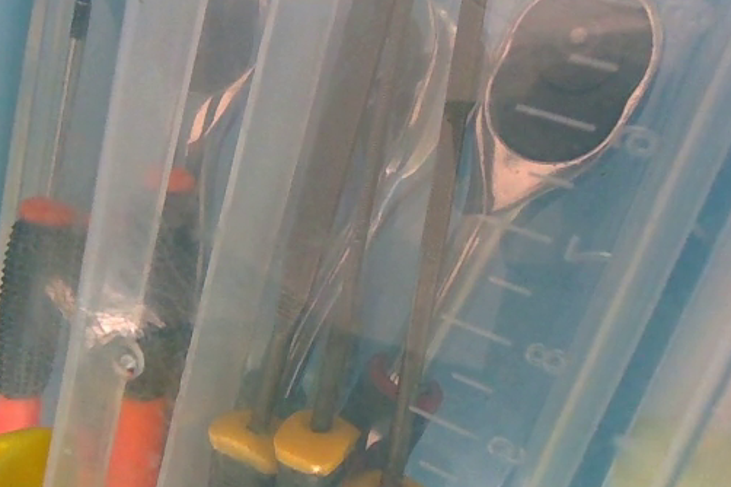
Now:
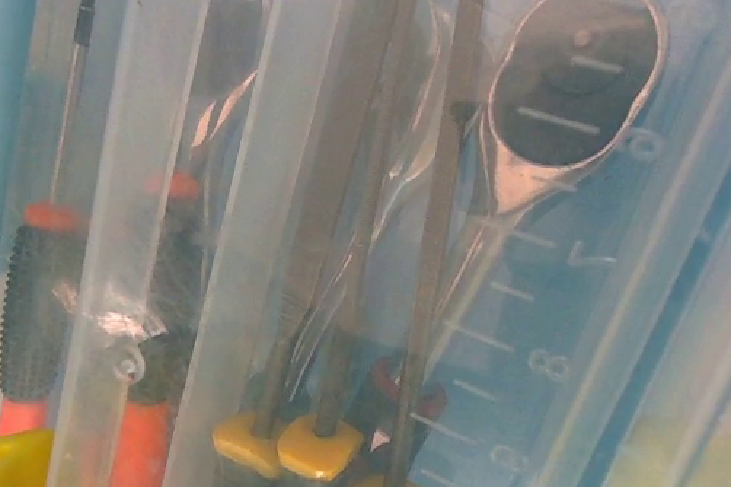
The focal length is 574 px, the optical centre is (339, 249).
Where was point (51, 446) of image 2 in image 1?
[50, 441]
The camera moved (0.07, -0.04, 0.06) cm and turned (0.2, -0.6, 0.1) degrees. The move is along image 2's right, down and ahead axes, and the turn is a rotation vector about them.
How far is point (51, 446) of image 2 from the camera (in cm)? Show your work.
Same point in image 1: (50, 441)
Lens distortion: small
Corrected for the turn = (50, 441) rotated by (-0.2, 0.6, -0.1) degrees = (57, 443)
Shift in x = 57 - 51 = 6 px, too small to triangulate
Depth by eye ≈ 8.6 cm
